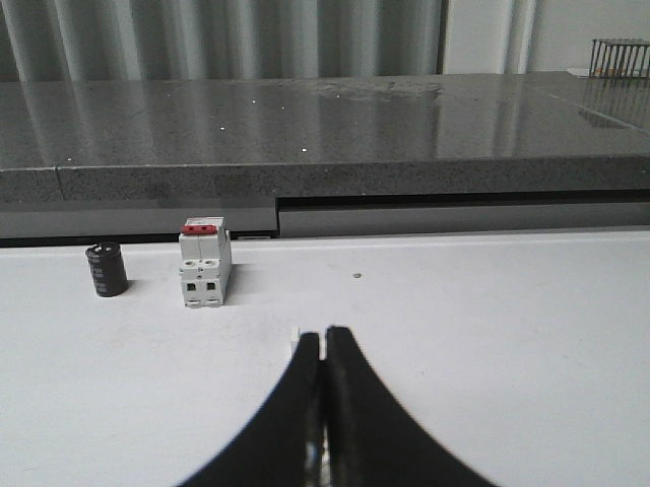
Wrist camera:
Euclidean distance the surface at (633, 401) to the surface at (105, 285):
0.444 metres
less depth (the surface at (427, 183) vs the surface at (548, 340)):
the surface at (548, 340)
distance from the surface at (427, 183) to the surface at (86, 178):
0.367 metres
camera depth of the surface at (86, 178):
0.538 metres
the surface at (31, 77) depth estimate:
1.026 metres
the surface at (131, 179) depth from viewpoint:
0.539 metres
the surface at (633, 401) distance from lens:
0.352 metres
